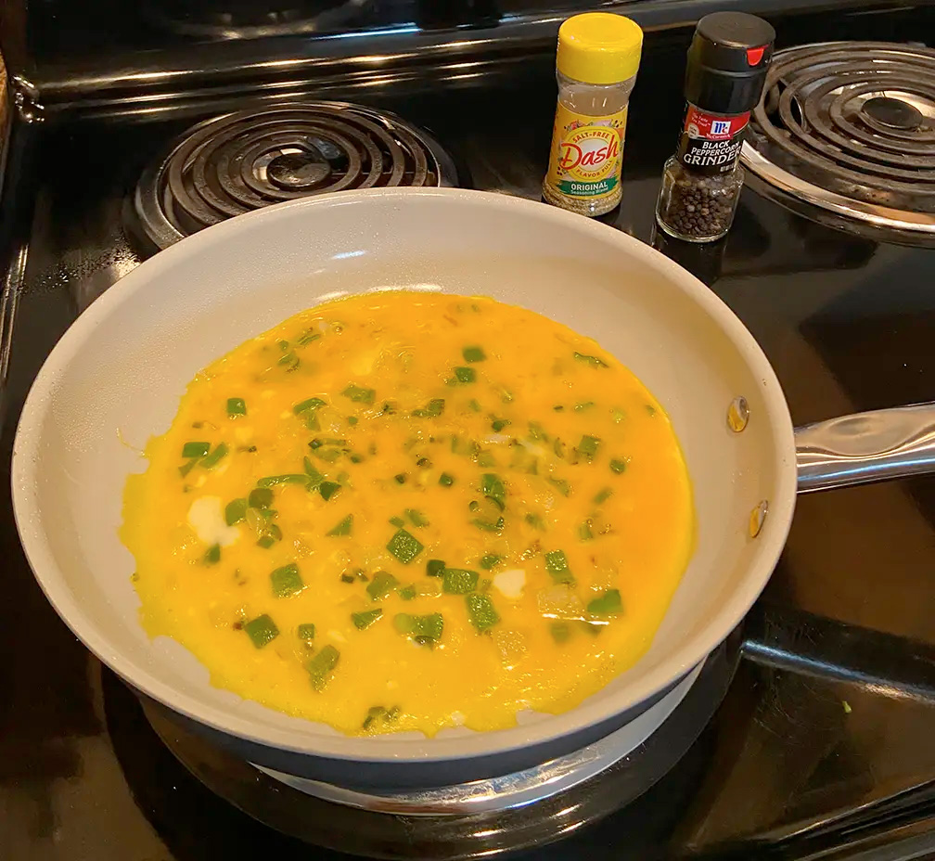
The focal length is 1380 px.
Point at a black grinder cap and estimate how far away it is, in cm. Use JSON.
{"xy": [728, 62], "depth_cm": 67.6}
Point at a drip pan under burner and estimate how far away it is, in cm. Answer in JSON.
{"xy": [277, 163], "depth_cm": 75.4}
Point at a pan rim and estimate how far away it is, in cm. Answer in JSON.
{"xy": [386, 743], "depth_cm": 46.5}
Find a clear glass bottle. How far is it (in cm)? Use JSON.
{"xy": [713, 126], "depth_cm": 70.3}
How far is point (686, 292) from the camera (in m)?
0.612
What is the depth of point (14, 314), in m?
0.674
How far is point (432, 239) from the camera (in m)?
0.673
